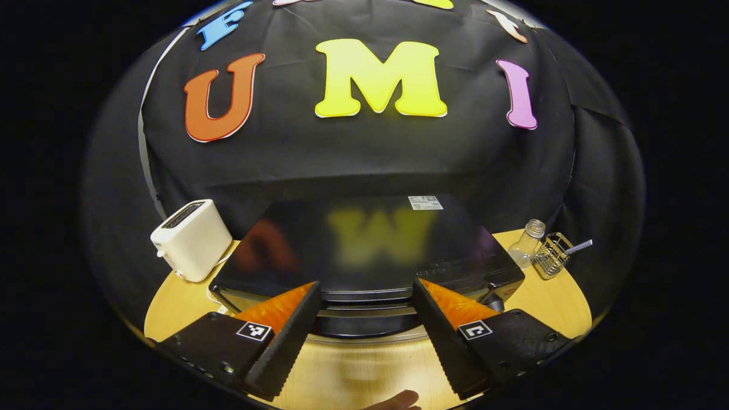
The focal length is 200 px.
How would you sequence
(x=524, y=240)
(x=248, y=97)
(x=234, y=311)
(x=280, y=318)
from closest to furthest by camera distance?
(x=280, y=318) < (x=234, y=311) < (x=524, y=240) < (x=248, y=97)

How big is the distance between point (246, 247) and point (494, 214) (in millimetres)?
680

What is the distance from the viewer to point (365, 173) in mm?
468

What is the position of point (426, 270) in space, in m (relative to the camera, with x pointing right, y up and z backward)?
(0.053, -0.064, -0.150)

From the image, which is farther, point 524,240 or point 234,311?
point 524,240

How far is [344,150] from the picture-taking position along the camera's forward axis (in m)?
0.44

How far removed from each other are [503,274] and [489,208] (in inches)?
19.71

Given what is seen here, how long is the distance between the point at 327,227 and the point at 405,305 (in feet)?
0.44

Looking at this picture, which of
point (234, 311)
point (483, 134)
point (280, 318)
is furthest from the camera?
point (483, 134)

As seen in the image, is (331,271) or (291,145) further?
(291,145)

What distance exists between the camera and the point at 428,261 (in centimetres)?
16.2

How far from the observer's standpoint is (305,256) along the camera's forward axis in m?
0.17

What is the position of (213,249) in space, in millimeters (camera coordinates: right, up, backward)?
(-384, -126, -365)

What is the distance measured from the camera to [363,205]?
0.882 feet

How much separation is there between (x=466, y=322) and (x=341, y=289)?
0.10m

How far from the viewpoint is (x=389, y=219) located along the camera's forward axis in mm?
234

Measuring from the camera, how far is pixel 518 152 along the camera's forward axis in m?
0.45

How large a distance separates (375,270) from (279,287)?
3.36 inches

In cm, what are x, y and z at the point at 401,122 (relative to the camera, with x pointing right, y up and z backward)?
(8.7, 22.5, -41.6)

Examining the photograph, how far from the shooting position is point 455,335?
0.06 meters

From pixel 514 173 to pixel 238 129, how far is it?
836 millimetres

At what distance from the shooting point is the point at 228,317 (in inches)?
2.51
